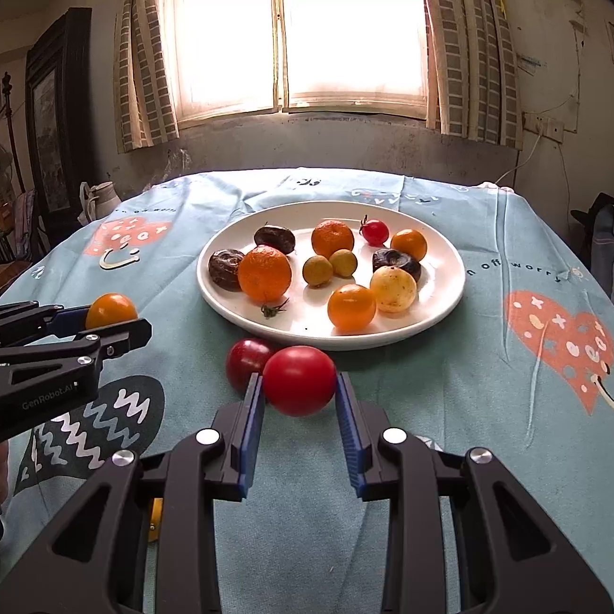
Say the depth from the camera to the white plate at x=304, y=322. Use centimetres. 23.3
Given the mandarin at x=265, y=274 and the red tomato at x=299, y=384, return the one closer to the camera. red tomato
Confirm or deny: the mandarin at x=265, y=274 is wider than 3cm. yes
